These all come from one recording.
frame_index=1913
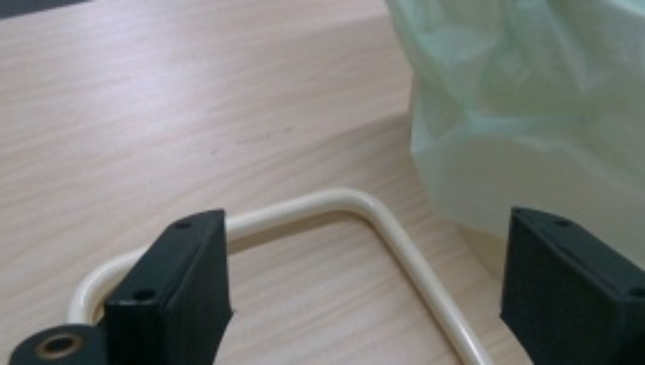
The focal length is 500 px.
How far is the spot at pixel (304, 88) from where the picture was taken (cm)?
roughly 33.8cm
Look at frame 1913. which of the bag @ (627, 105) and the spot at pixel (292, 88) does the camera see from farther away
the spot at pixel (292, 88)
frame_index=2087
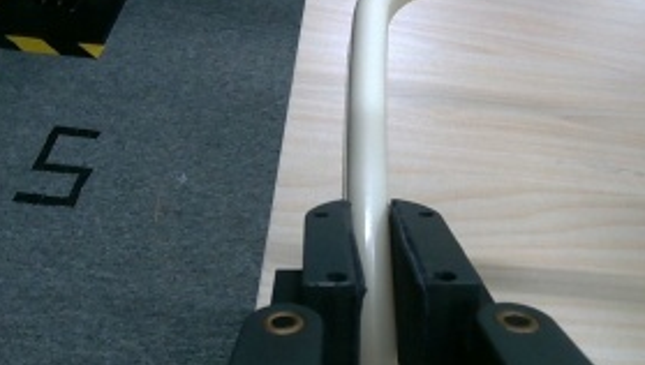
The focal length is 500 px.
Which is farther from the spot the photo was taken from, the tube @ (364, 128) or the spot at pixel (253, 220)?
the spot at pixel (253, 220)
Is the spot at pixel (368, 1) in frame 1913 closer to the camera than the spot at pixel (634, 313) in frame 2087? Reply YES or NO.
NO
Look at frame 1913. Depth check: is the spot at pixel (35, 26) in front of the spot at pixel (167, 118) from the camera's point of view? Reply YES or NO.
NO
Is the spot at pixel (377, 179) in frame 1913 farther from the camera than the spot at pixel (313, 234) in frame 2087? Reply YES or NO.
YES
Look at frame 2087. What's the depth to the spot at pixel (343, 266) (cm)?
roughly 8.0cm
